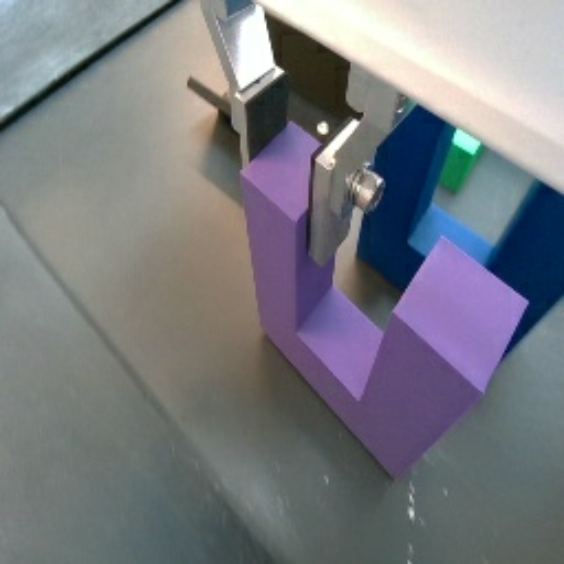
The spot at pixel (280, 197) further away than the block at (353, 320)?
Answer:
no
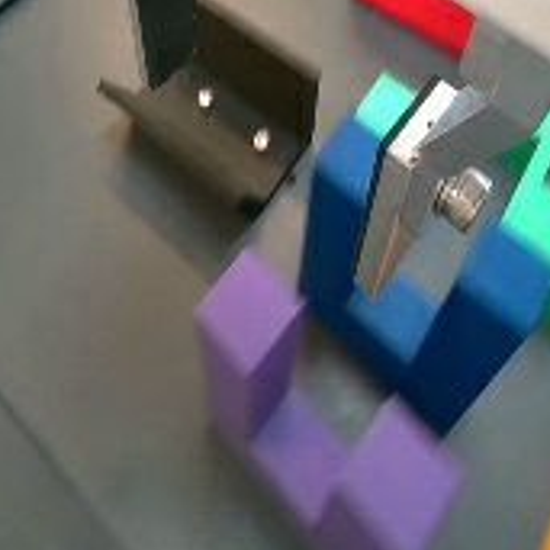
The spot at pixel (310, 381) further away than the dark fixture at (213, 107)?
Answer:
no
